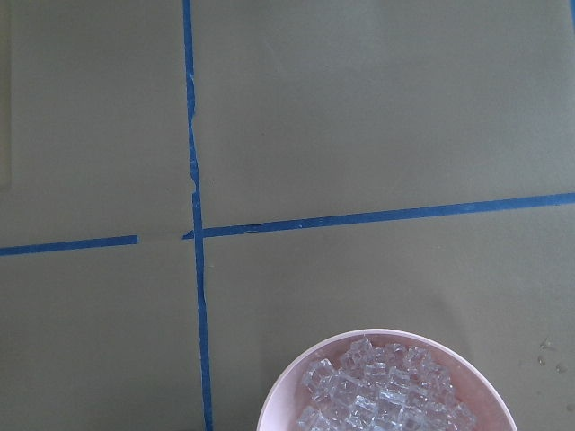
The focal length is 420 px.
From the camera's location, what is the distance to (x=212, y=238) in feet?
1.49

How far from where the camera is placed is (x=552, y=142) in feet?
1.32

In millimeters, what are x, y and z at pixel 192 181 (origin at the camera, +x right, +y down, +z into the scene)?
(-107, -36, 464)

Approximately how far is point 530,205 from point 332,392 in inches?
10.22

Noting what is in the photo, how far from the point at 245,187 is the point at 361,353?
0.21 m

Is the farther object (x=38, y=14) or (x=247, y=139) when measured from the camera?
(x=38, y=14)

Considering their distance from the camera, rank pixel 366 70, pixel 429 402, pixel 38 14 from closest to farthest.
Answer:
pixel 429 402 → pixel 366 70 → pixel 38 14

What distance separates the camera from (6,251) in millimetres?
500

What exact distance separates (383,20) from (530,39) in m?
0.15

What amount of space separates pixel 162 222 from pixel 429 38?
34.8 centimetres

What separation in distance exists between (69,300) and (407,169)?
40.6 centimetres

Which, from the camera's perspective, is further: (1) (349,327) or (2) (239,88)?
(2) (239,88)

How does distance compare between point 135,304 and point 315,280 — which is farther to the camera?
point 135,304

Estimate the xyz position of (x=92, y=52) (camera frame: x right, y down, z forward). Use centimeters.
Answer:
(-23.6, -19.5, 50.0)

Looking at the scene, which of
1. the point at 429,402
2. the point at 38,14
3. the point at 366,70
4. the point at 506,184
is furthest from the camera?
the point at 38,14

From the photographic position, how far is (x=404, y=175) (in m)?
0.42

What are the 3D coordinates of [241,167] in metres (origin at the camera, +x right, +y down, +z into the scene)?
(-0.052, -0.051, 0.455)

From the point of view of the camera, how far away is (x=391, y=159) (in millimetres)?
427

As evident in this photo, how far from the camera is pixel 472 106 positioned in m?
0.42

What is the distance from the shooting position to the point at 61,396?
0.47 m

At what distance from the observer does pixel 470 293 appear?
40.4 cm

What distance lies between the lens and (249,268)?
445 mm

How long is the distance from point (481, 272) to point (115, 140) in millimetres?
422
